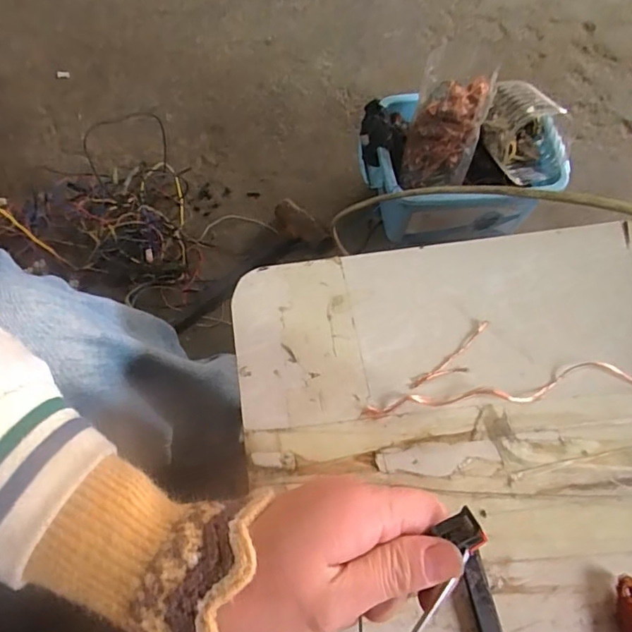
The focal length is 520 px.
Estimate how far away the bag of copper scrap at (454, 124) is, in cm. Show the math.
Endpoints: (465, 44), (426, 187)
Actual span ≈ 20.3 cm
Apparent span = √((465 − 426)² + (187 − 44)²) = 148 px
Distance from the camera = focal length × actual span ÷ apparent span = 520 × 20.3 ÷ 148 = 71.3 cm
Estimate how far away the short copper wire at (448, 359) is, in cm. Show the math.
Endpoints: (410, 389), (488, 322)
Actual span ≈ 6.5 cm
Apparent span = √((488 − 410)² + (389 − 322)²) = 103 px
Distance from the camera = focal length × actual span ÷ apparent span = 520 × 6.5 ÷ 103 = 32.8 cm
